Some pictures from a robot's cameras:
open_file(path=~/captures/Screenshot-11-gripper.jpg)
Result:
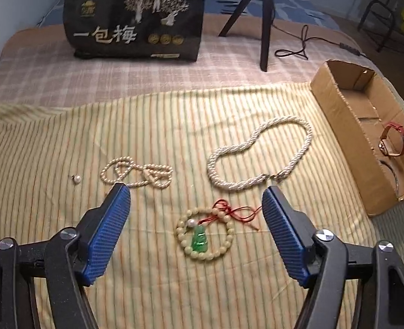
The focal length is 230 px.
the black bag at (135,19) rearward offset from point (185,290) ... 9cm.
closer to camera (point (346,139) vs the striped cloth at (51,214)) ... The striped cloth at (51,214).
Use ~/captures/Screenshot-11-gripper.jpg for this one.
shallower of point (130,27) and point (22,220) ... Point (22,220).
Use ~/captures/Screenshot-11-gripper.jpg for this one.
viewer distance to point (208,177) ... 26cm.
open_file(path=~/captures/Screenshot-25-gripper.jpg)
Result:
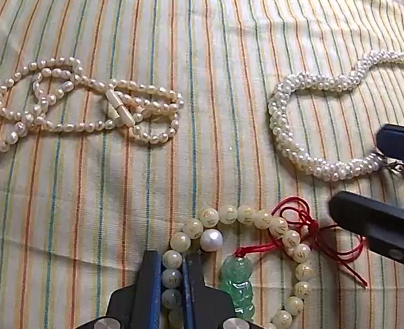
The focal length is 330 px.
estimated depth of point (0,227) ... 10cm.
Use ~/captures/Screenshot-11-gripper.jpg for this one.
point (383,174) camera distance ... 22cm.
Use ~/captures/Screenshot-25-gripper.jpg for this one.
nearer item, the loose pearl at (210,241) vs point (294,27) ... The loose pearl at (210,241).
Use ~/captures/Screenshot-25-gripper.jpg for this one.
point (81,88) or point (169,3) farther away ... Point (169,3).
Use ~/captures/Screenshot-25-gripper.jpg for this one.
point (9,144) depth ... 11cm.
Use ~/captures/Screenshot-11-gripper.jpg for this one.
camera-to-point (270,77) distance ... 37cm.
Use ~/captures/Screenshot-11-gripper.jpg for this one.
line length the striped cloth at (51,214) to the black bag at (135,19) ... 30cm.
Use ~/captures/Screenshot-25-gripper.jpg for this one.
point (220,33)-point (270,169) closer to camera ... Point (270,169).
